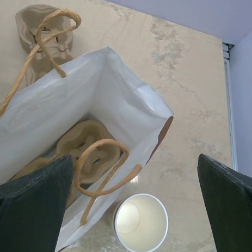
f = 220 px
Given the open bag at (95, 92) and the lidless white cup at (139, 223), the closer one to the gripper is the open bag.
